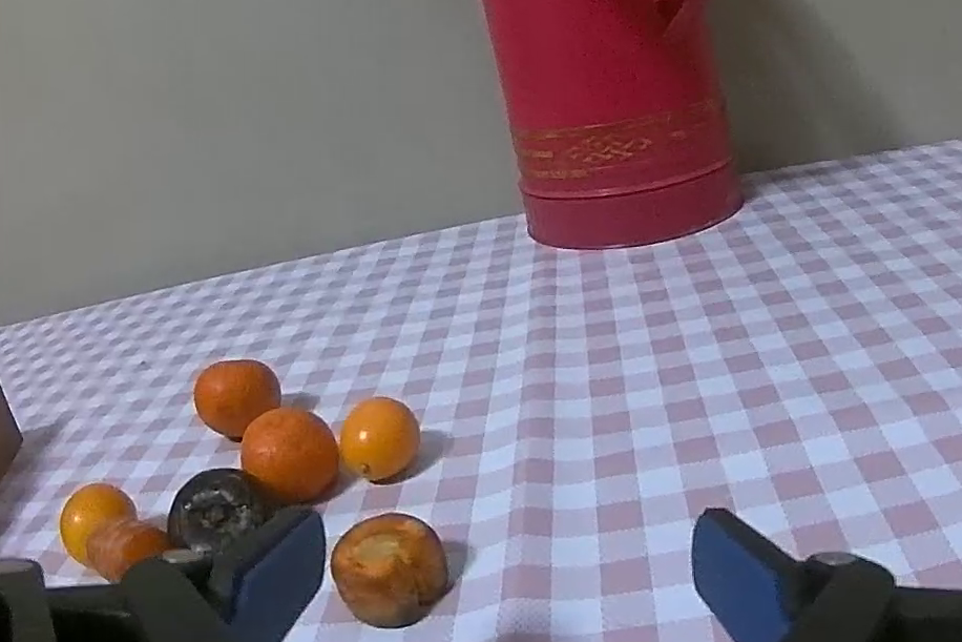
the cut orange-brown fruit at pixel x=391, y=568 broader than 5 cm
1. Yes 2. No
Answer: 2
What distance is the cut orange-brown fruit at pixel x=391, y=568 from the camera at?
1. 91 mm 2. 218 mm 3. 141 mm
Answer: 2
